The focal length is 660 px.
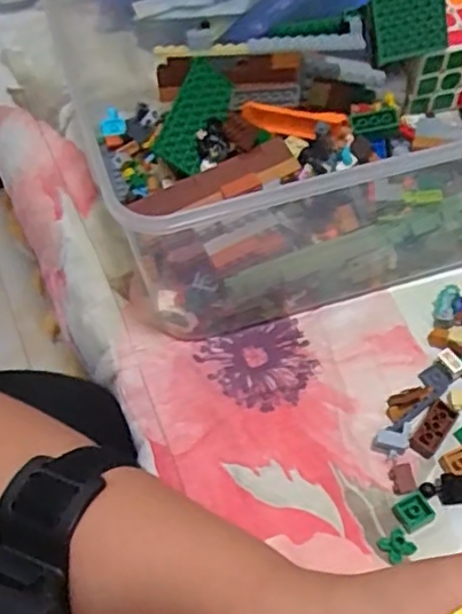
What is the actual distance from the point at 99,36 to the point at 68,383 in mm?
328

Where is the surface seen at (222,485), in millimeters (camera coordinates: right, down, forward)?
(-5, 101, 364)

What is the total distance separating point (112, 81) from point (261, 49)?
0.439ft

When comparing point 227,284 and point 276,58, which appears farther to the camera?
point 276,58

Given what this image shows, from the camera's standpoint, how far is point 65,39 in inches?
23.57

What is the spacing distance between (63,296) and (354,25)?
10.93 inches

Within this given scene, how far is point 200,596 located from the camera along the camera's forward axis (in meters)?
0.230

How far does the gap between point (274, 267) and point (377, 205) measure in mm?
76

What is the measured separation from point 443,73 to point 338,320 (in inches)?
8.10

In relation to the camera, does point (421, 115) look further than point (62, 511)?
Yes

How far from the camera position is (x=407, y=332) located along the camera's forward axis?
1.359 ft

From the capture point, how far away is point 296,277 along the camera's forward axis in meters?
0.412

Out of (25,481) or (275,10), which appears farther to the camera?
(275,10)

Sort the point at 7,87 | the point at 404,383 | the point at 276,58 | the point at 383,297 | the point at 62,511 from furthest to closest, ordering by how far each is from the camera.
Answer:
the point at 7,87 → the point at 276,58 → the point at 383,297 → the point at 404,383 → the point at 62,511

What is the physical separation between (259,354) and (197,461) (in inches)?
3.07

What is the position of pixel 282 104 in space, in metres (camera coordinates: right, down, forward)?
(0.036, -0.133, 0.464)

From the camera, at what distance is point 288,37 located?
1.607 feet

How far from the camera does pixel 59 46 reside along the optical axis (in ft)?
1.955

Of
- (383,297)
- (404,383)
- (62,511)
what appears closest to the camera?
(62,511)

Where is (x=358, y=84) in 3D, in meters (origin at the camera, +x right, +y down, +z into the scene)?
(0.090, -0.153, 0.480)

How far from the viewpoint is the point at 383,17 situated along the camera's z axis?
46.9 centimetres

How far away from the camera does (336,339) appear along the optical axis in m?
0.414

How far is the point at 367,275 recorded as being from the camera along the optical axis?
0.416m
